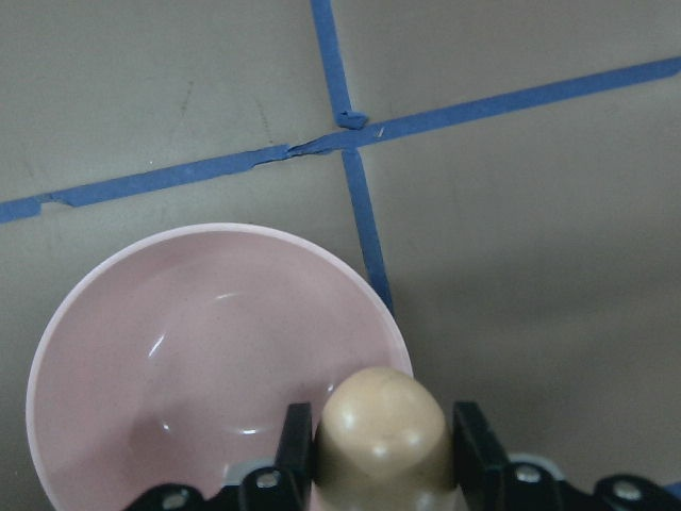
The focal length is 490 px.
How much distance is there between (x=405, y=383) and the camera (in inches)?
6.07

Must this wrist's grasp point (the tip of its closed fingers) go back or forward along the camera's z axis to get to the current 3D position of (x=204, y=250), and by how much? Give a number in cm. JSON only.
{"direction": "forward", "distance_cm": 5.6}

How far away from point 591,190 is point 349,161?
13.3cm

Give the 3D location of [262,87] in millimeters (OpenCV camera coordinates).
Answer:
(-43, -86, 255)

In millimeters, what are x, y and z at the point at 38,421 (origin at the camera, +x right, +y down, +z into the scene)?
(-119, 65, 191)

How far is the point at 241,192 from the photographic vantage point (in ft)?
0.845

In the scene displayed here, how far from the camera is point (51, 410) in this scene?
19.7 centimetres

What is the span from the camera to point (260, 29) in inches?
9.96

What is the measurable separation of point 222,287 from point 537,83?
0.198m

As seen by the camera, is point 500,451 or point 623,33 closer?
point 500,451

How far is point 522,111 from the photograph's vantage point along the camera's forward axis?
0.867 ft

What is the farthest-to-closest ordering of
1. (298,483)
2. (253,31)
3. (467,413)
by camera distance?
1. (253,31)
2. (467,413)
3. (298,483)

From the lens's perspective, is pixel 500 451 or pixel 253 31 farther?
pixel 253 31

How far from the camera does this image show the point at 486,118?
0.263m

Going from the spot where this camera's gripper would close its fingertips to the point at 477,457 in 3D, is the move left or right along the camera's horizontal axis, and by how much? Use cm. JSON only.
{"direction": "right", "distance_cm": 2.2}

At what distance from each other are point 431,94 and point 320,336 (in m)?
0.140

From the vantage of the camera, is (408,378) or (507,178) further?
(507,178)

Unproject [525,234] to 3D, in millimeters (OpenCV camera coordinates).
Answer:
(98, -11, 269)

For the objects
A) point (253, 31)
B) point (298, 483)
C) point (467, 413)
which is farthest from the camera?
point (253, 31)

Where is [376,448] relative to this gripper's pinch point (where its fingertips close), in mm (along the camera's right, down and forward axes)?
(-3, -3, -21)

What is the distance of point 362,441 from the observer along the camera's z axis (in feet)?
0.465

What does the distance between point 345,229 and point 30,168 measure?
0.164 metres

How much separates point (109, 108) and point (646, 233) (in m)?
0.296

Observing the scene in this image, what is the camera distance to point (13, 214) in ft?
0.825

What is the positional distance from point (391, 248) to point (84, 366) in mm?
156

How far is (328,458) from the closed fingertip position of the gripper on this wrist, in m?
0.023

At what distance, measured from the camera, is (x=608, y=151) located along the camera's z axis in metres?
0.269
